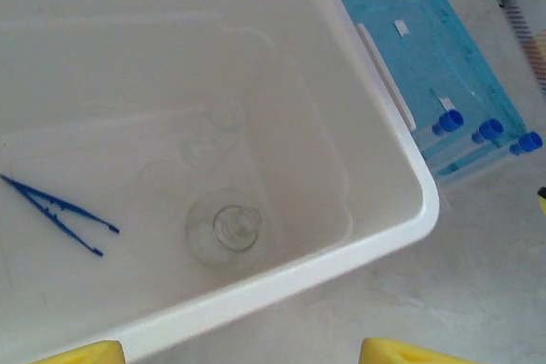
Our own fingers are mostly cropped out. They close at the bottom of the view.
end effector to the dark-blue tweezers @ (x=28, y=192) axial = 0.229 m
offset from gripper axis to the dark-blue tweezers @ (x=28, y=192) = 0.182 m left, then 0.048 m down
